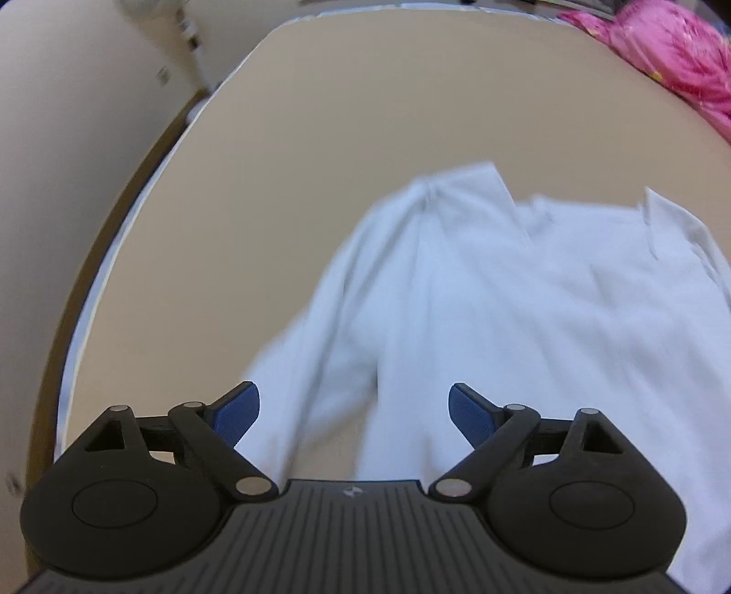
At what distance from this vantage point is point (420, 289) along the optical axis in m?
0.273

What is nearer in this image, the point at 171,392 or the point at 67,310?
the point at 171,392

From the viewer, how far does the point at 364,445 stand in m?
0.223

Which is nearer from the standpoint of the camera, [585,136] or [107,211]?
[585,136]

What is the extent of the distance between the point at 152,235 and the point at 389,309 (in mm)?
322

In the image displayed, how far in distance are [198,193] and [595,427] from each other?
0.465m

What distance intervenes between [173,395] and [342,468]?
0.528 ft

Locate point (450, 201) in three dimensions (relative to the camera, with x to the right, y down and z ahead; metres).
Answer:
(0.093, -0.104, 0.318)

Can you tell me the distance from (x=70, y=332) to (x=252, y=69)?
1036 millimetres

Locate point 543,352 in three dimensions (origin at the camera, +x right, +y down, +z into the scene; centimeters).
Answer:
(14.2, 3.7, 22.8)

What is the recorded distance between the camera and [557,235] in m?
0.285

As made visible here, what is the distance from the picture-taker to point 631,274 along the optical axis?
0.236 metres

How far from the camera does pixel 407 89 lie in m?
0.471

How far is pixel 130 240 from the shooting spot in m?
0.378

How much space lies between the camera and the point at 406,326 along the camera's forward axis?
0.850 feet

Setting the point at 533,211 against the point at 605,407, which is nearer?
the point at 605,407

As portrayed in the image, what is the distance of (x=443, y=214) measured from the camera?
0.312 metres
